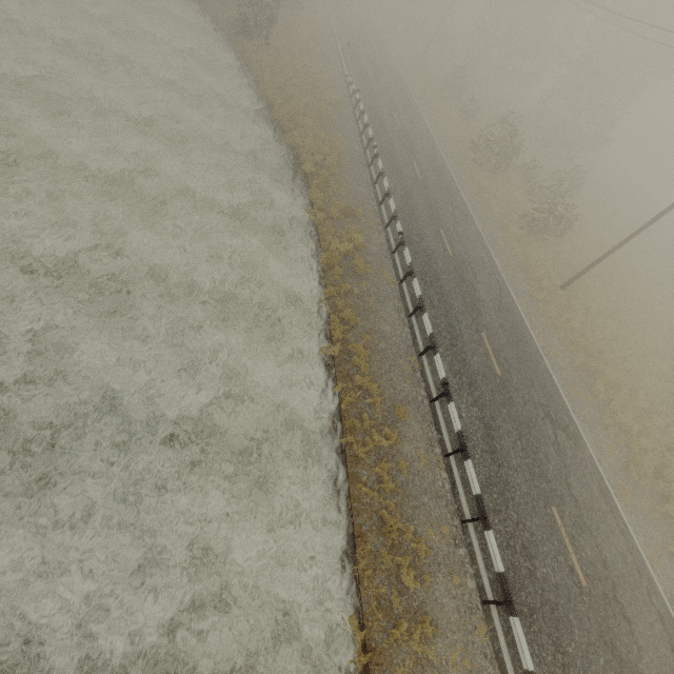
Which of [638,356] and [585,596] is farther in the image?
[638,356]

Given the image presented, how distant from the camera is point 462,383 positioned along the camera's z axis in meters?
13.6

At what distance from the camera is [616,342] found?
66.8ft

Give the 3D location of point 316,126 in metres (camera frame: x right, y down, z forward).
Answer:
(-1.35, -13.77, 22.09)

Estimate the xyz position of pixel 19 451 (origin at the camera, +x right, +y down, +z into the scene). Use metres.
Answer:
(-7.77, 2.79, 8.24)

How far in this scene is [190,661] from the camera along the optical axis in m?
7.27

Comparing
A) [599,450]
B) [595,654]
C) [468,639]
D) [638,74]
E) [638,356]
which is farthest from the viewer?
[638,74]

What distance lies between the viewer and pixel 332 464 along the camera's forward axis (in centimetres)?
1053

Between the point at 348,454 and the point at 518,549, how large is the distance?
19.8 feet

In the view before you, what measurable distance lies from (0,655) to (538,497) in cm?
1452

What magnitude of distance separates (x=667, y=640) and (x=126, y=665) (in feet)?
50.5

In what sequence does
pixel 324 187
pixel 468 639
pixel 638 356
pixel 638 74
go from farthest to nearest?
pixel 638 74 > pixel 638 356 > pixel 324 187 > pixel 468 639

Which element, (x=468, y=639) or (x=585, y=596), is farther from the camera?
(x=585, y=596)

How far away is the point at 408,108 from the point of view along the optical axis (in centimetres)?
2992

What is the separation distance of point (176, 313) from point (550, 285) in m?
21.4

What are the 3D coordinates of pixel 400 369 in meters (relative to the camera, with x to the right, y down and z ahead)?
(2.49, 1.26, 13.20)

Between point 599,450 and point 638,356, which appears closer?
point 599,450

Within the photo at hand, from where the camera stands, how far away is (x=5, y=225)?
11438mm

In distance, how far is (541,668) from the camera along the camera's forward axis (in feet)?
29.2
